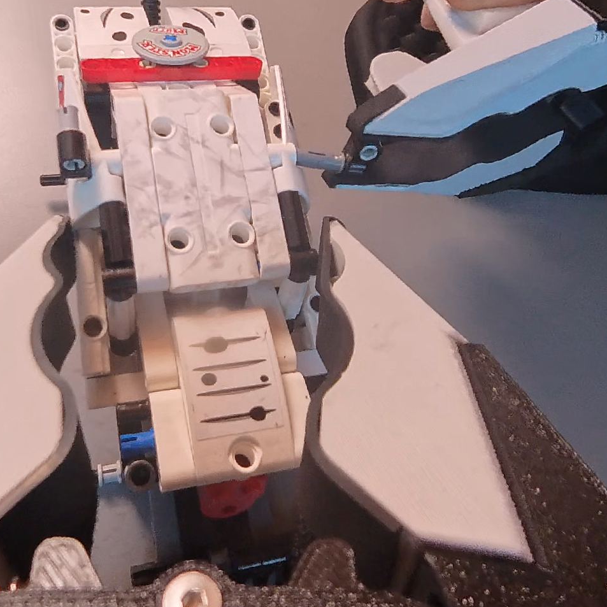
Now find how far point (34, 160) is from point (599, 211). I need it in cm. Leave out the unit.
29.3
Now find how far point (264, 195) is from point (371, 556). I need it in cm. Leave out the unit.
8.9
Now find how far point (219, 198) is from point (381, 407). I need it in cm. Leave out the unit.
7.1
